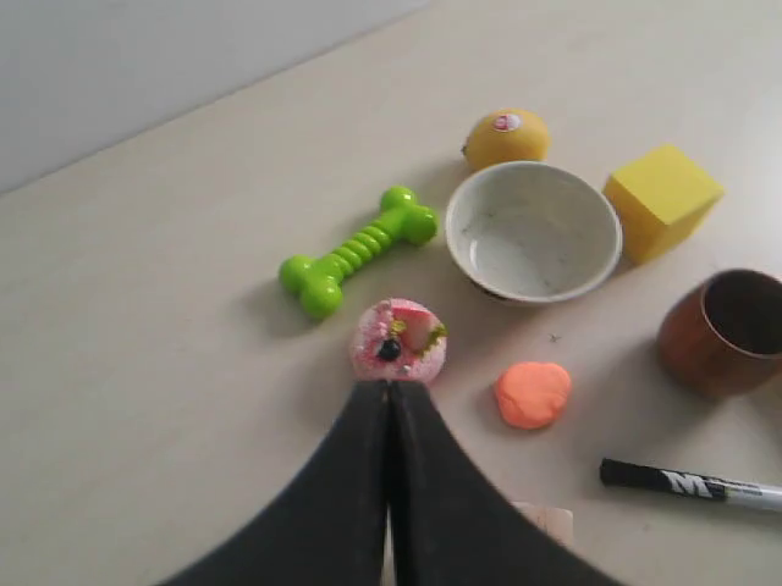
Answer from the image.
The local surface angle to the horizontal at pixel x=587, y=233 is 64 degrees.
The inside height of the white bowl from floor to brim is 4.7 cm.
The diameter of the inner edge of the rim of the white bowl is 12.2 cm.
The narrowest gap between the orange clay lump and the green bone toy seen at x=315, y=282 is 12.1 cm.
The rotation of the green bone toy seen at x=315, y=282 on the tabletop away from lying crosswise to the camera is 41 degrees.
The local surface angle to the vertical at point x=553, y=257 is 77 degrees.
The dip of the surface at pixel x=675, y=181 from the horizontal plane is 0 degrees.
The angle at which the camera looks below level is 61 degrees.
